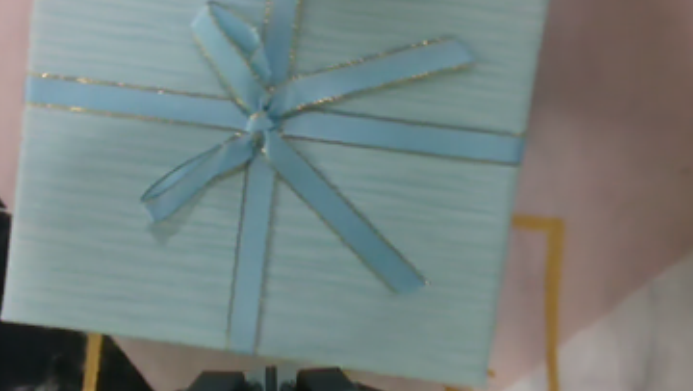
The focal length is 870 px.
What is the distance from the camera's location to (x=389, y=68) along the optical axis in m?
0.25

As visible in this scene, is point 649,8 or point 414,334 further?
point 649,8

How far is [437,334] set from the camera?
10.59 inches

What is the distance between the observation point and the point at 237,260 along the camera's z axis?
26.5 centimetres

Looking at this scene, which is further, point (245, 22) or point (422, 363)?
point (422, 363)

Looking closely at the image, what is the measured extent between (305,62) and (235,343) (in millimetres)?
89

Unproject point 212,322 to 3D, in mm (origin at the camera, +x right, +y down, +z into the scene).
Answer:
(-41, 39, 269)

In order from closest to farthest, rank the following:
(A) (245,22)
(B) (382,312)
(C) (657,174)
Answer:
(A) (245,22)
(B) (382,312)
(C) (657,174)

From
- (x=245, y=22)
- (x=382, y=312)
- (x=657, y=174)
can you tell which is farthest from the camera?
(x=657, y=174)

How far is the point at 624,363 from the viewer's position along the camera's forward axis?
33.4cm

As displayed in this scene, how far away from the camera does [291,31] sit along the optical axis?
0.25m

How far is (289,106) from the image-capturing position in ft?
0.84

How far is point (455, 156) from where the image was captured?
259 millimetres

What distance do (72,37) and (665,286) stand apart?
23.3 cm

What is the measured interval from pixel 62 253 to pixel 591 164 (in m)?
0.20

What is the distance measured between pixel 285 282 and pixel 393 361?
1.60 inches

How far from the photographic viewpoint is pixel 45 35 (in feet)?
0.82

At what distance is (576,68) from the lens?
1.139ft

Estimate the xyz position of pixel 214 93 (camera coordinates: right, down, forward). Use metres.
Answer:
(-0.039, -0.030, 0.255)

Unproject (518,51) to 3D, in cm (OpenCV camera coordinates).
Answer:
(5.0, -4.2, 25.4)
